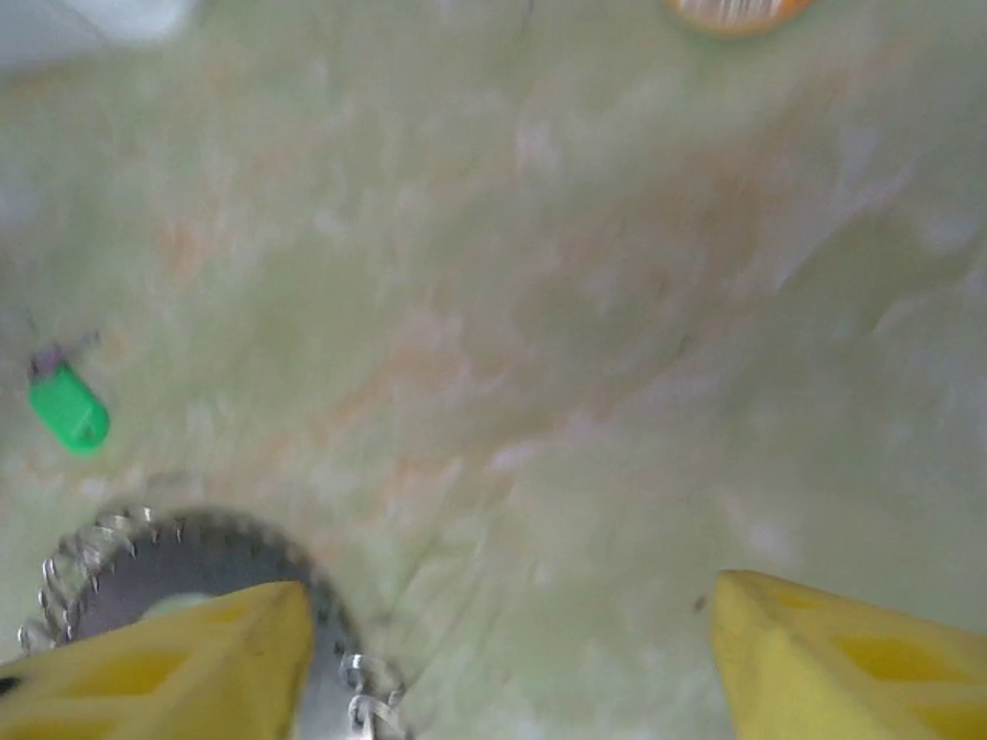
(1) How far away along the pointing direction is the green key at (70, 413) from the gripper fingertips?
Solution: 14.5 cm forward.
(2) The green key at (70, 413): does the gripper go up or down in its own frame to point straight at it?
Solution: Move the gripper down.
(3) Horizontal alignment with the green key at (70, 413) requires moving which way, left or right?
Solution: The green key at (70, 413)? left.
